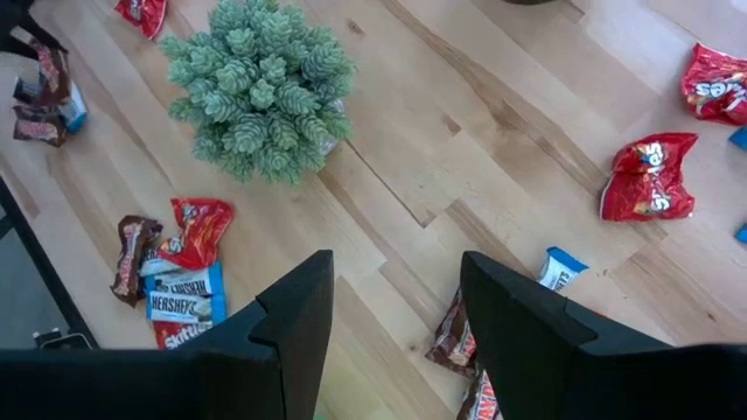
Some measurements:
> If the red candy at (x=714, y=83) had been mistakenly moved to exactly where the dark brown candy bar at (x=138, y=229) is, which way would it need to go back in the image, left or right?
A) left
B) right
B
> If you crop this photo from the top edge downward, is the dark brown candy bar the last of the two to be cut away, compared with the red candy at (x=714, y=83)?
A) no
B) yes
B
> If the dark brown candy bar and the red candy at (x=714, y=83) traded places in a tray, with the red candy at (x=714, y=83) moving to where the dark brown candy bar is, which way in the image would the red candy at (x=714, y=83) move, left or right?
A) right
B) left
B
